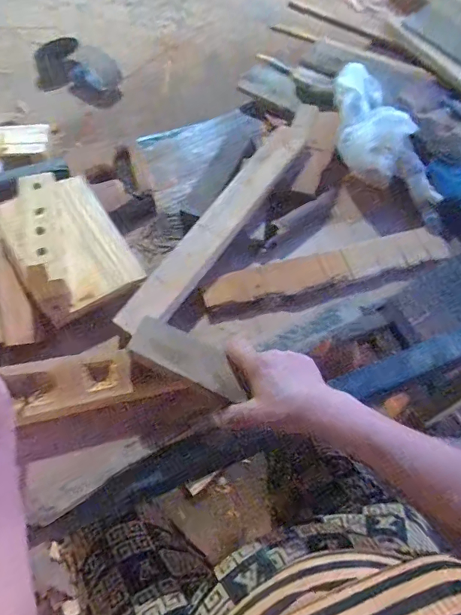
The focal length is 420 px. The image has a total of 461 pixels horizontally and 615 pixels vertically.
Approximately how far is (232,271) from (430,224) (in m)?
0.288

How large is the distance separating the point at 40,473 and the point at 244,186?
426 millimetres

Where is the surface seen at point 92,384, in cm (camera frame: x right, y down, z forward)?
(-14.9, 8.3, 45.5)

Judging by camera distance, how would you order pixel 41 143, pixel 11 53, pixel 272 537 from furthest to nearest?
pixel 11 53 > pixel 41 143 > pixel 272 537

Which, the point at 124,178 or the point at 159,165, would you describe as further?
the point at 159,165

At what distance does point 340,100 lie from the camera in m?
0.656

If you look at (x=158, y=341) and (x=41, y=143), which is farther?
(x=41, y=143)

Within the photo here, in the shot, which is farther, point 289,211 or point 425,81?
point 425,81

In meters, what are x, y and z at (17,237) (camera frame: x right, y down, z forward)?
(-0.262, -0.087, 0.521)

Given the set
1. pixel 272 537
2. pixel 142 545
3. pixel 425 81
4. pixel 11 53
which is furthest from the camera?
pixel 11 53

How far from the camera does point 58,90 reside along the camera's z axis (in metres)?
1.979

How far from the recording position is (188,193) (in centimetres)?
61.3

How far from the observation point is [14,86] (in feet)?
6.516

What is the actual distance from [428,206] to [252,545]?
1.557 feet

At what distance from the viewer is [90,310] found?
1.650 ft

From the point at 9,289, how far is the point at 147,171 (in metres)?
0.250

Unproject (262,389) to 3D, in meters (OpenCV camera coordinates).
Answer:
(0.030, 0.076, 0.393)

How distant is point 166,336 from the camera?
0.459 metres

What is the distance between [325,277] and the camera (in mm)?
540

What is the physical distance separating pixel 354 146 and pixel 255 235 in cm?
21.5

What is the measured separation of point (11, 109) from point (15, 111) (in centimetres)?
2.1

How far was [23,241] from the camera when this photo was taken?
1.685ft

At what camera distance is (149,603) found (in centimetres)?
43.6
